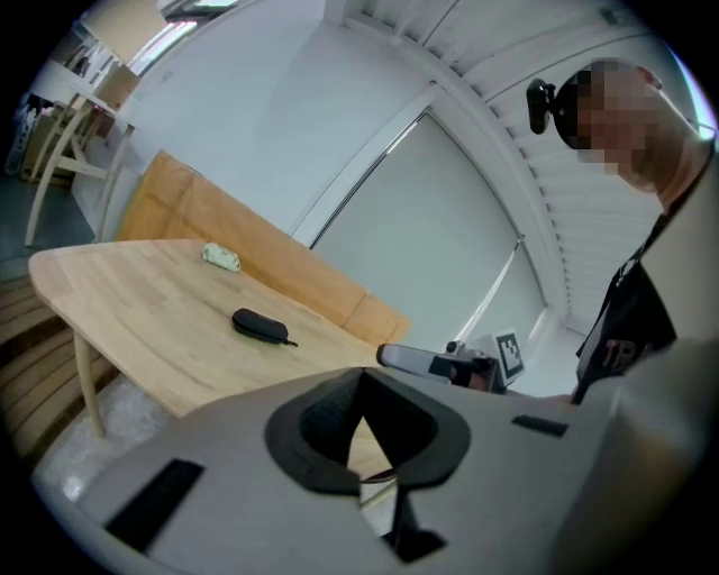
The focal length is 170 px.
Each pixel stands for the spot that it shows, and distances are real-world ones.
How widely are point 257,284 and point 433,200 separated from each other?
1292 millimetres

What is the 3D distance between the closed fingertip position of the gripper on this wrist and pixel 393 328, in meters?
0.967

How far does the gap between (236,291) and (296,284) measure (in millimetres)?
329

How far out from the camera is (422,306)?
132.8 centimetres

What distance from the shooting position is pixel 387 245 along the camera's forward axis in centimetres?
113.5

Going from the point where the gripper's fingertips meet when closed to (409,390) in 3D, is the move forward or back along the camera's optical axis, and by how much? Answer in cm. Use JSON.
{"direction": "back", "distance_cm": 3.5}

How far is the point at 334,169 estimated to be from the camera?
2.649 ft

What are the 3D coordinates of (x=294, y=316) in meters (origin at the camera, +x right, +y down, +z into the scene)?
(-0.274, 0.132, 0.687)

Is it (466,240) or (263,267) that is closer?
(263,267)

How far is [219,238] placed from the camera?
2.226 feet

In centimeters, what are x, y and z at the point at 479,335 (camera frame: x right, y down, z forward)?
(134.2, 56.3, 163.1)

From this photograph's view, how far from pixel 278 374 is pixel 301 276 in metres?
0.561

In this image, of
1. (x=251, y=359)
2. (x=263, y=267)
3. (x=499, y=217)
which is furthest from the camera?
(x=499, y=217)

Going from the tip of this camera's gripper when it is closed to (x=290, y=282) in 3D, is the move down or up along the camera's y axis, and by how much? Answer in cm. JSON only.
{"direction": "up", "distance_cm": 6.8}

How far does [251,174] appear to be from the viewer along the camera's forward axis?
2.310ft

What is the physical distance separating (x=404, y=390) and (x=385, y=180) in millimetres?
1241

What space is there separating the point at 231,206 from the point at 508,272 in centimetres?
250.9

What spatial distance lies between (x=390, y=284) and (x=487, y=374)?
3.495 feet

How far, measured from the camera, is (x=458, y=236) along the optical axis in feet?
4.208

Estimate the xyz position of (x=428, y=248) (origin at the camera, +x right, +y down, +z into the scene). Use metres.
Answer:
(0.528, -0.280, 1.227)

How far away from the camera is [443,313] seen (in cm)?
140.8

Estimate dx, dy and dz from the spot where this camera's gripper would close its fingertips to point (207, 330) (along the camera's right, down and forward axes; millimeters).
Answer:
(-349, 49, 187)

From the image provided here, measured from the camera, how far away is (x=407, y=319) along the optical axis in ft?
3.432

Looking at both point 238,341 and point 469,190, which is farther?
point 469,190

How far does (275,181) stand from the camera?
74.8 cm

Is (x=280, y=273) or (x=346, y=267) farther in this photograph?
(x=346, y=267)

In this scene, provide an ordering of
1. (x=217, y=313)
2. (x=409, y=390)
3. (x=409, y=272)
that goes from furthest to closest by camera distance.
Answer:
(x=409, y=272)
(x=217, y=313)
(x=409, y=390)
